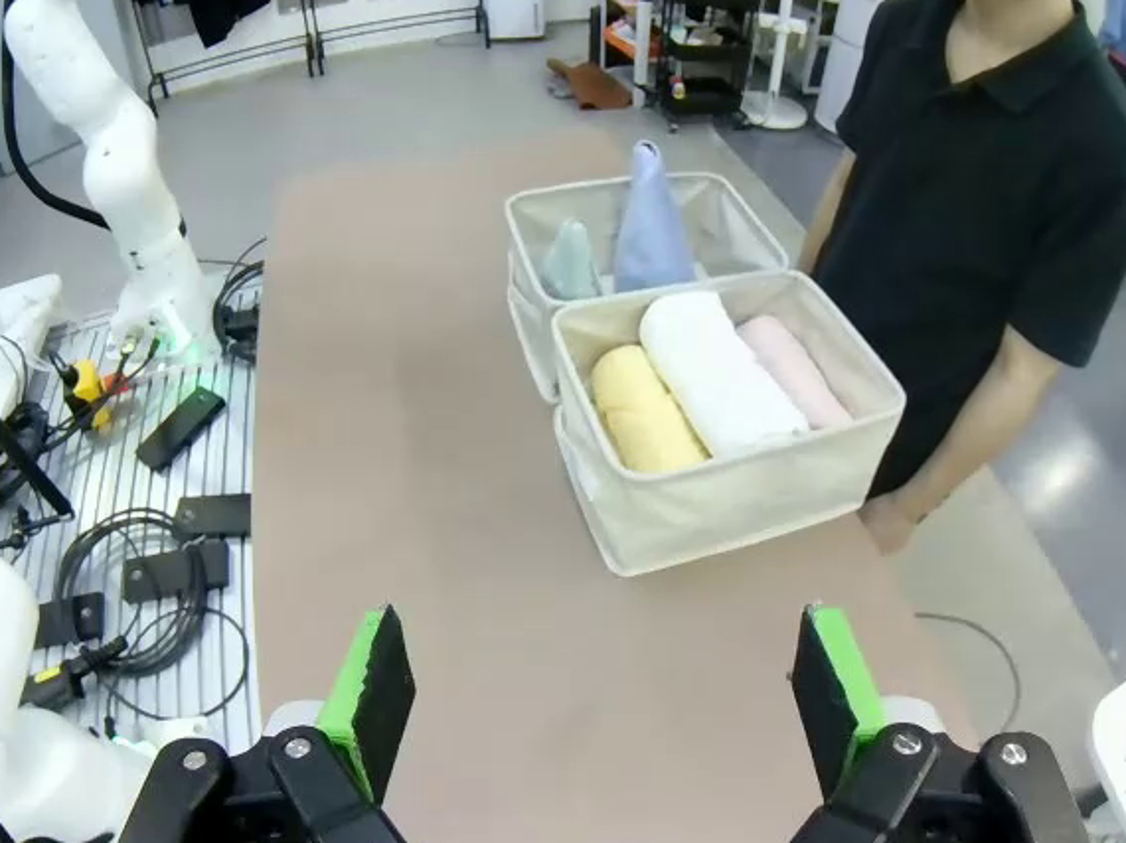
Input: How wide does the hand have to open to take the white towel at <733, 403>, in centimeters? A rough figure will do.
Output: 8cm
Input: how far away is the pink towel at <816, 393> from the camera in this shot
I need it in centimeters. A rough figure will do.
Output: 70cm
